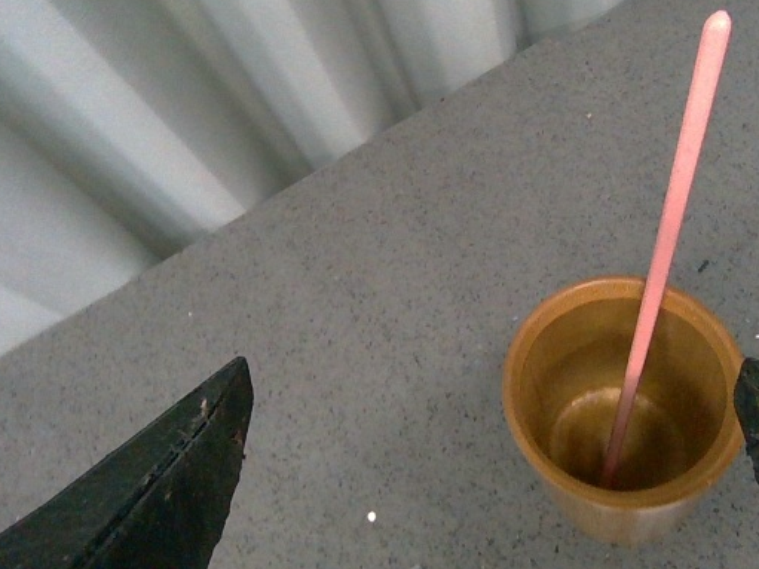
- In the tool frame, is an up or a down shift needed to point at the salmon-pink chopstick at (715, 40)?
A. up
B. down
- A
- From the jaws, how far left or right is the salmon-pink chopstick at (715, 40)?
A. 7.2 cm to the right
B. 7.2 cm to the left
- A
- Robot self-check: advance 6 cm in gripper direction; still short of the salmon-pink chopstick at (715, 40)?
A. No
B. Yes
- B
